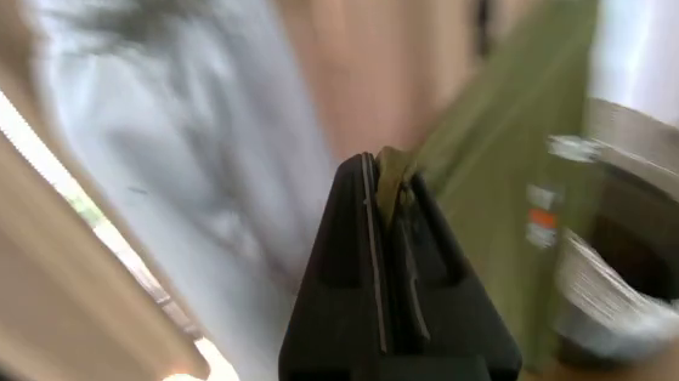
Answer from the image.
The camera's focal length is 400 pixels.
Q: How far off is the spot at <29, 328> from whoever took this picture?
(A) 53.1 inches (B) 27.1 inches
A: (B)
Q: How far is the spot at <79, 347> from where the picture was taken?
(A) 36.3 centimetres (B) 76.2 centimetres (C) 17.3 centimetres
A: (B)
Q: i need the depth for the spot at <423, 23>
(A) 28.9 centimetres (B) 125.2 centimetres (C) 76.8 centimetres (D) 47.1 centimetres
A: (C)
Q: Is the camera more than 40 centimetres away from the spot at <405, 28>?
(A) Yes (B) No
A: (A)
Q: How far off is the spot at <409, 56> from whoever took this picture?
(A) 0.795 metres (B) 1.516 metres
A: (A)
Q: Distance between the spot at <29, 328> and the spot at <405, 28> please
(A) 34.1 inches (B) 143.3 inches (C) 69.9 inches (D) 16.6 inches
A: (A)
